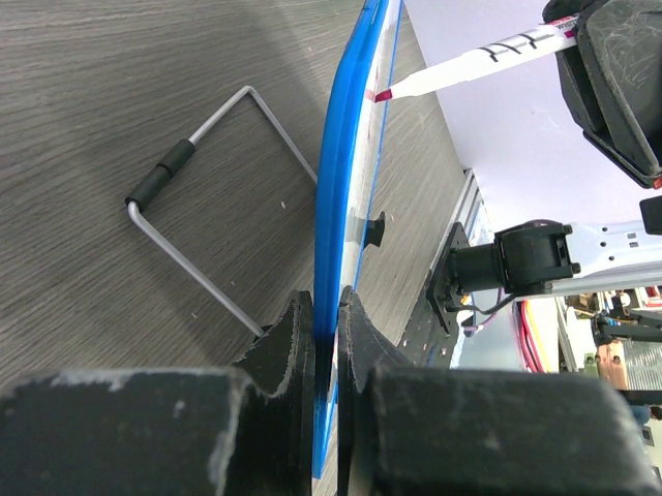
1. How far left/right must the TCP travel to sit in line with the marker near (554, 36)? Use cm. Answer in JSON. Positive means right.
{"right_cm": 9}
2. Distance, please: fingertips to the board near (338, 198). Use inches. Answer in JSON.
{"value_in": 2}
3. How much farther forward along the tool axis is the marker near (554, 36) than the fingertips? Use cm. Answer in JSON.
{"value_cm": 7}
